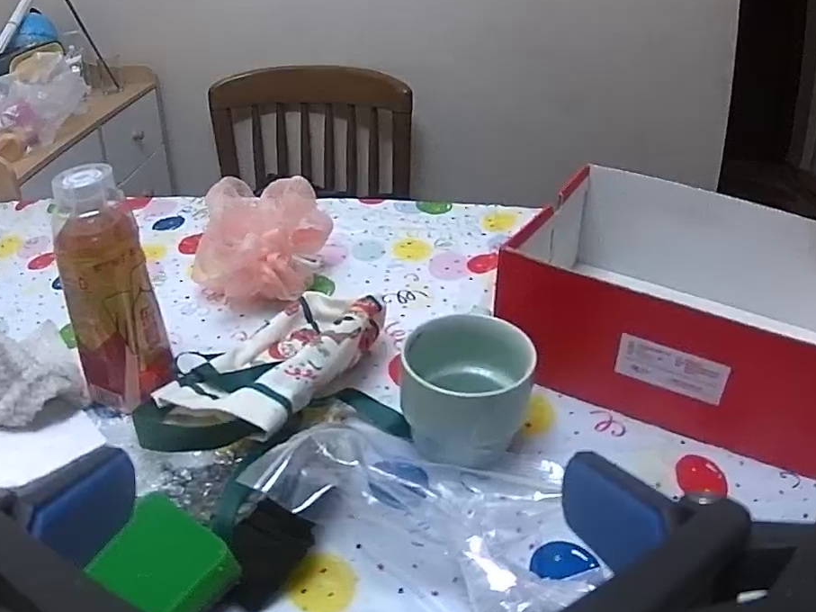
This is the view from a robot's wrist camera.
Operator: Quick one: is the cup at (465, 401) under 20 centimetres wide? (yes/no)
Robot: Yes.
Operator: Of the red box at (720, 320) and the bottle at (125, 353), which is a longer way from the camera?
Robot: The bottle.
